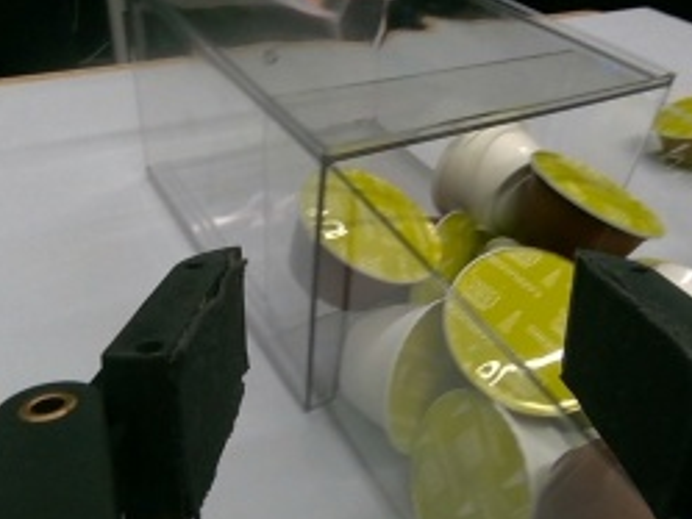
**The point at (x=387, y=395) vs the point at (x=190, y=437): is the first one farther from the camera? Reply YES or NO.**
YES

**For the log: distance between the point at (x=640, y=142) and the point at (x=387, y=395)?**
150mm

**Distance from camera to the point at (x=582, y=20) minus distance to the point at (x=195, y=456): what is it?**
573mm

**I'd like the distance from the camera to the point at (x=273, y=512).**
199mm

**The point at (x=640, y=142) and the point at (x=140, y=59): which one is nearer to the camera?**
the point at (x=640, y=142)

